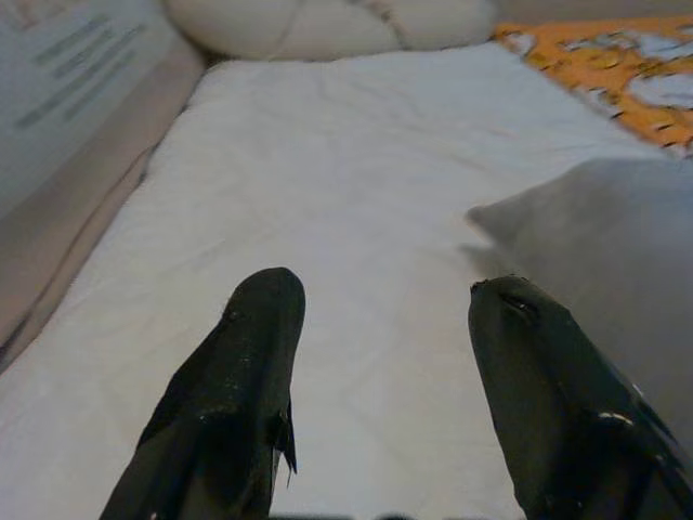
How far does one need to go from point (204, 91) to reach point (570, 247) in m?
0.753

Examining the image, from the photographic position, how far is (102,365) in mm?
362

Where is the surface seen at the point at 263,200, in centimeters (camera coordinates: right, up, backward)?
(-10.9, 7.8, -54.6)

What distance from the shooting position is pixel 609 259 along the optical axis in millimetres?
289

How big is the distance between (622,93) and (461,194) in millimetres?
465

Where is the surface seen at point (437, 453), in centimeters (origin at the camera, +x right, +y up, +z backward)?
(5.9, -12.9, -30.3)

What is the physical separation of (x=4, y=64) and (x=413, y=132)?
509 millimetres

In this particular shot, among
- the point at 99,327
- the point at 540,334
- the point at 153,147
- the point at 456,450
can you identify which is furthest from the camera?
the point at 153,147

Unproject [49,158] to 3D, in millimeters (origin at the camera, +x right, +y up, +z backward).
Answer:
(-331, 116, -478)

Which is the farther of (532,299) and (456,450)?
(456,450)

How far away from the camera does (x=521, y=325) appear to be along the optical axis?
0.078 m

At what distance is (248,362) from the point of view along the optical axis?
6.6 cm

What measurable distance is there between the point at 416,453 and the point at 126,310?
288 mm

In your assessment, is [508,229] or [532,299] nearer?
[532,299]

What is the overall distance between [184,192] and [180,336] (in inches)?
9.81

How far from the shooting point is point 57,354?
0.372m

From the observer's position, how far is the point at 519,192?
55.5 centimetres

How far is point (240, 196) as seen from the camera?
55.4 cm

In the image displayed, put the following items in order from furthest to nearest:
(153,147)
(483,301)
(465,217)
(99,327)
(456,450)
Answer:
(153,147) → (465,217) → (99,327) → (456,450) → (483,301)

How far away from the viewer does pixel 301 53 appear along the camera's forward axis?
95.7 centimetres

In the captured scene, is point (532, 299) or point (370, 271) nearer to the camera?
point (532, 299)

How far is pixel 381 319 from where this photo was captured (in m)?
0.395

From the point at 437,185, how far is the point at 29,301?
0.459 meters
